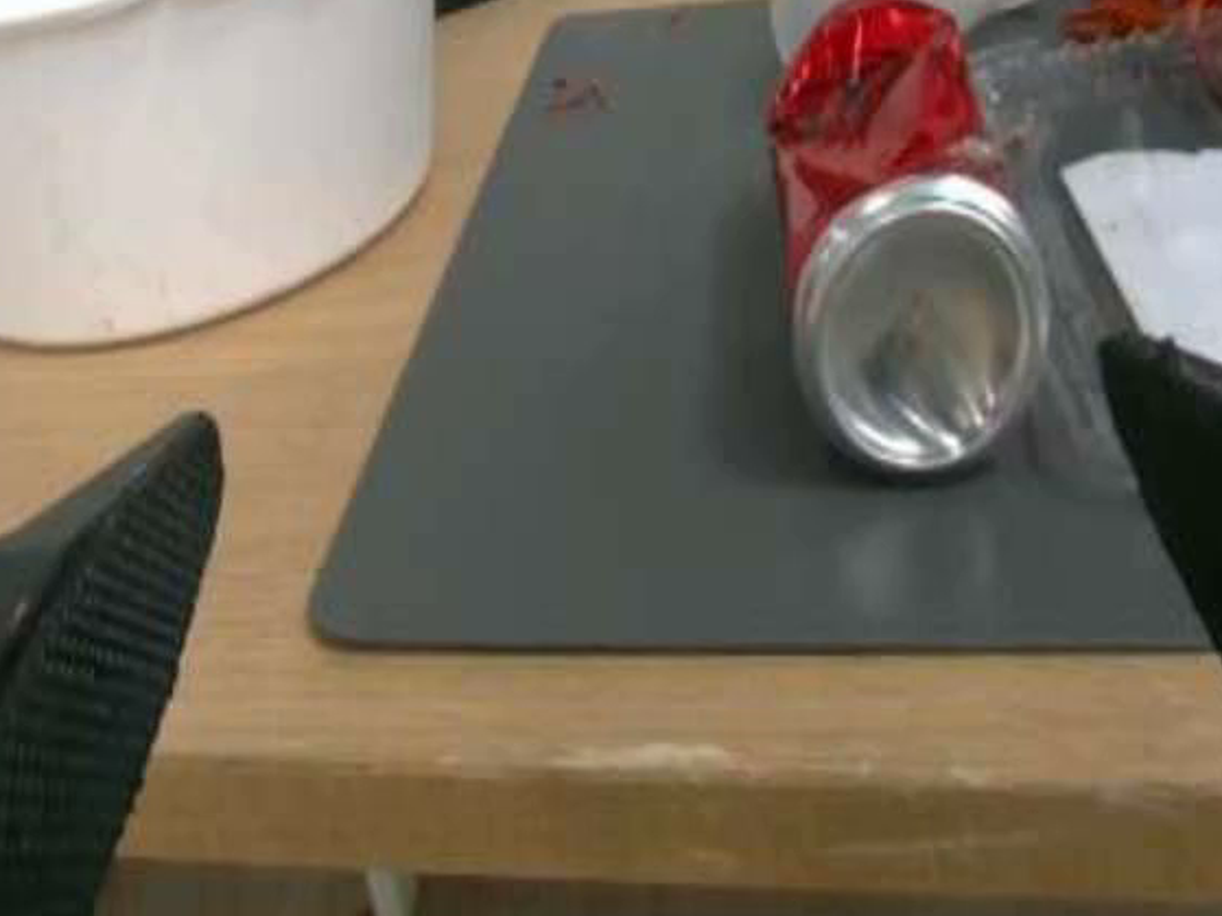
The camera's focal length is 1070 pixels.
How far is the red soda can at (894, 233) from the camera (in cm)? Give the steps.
True size ≈ 5.0 cm
Opposite edges: (785, 245), (1022, 219)
Apparent size = sqrt((1022 - 785)^2 + (245 - 219)^2) = 238 px
Distance from the camera = focal length * true size / apparent size = 1070 * 5.0 / 238 = 22.5 cm
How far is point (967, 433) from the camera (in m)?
0.239
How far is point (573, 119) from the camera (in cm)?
46.2
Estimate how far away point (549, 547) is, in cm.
24.6
